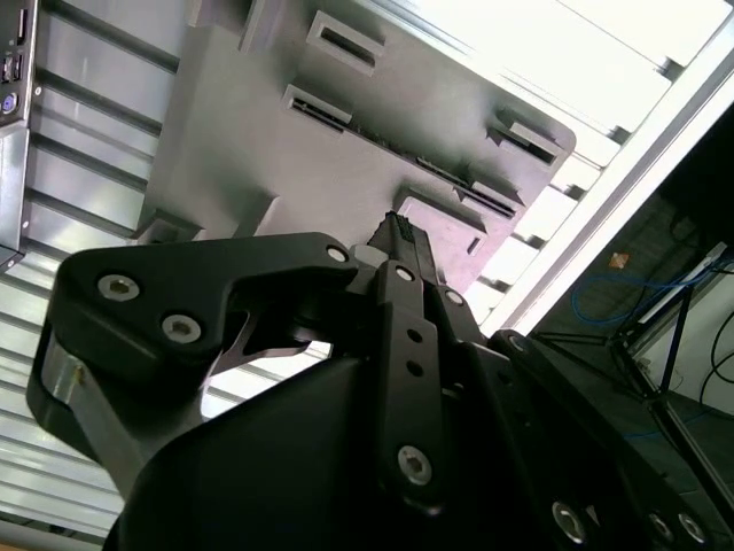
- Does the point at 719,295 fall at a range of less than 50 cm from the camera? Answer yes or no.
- No.
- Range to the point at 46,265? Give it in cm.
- 32.2 cm.
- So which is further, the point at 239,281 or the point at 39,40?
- The point at 39,40.
